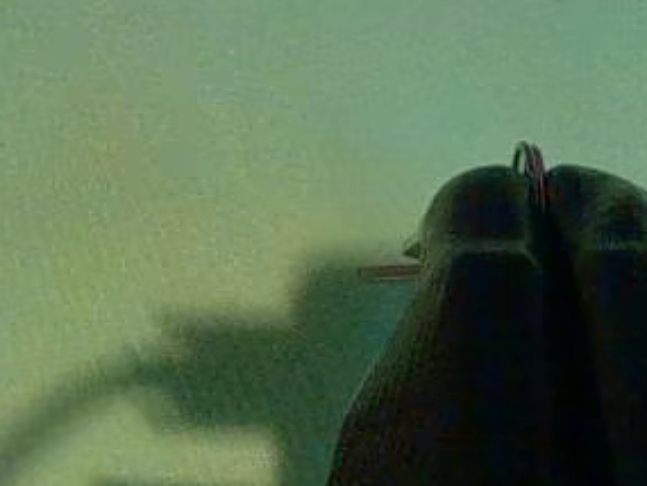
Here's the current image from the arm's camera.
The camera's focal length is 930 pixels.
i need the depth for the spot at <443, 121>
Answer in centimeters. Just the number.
20.8
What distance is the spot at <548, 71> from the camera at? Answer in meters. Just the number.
0.211
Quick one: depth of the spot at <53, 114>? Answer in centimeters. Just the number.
21.9
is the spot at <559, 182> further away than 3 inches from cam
yes
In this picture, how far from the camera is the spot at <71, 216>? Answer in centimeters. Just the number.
20.7
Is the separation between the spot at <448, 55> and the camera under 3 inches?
no
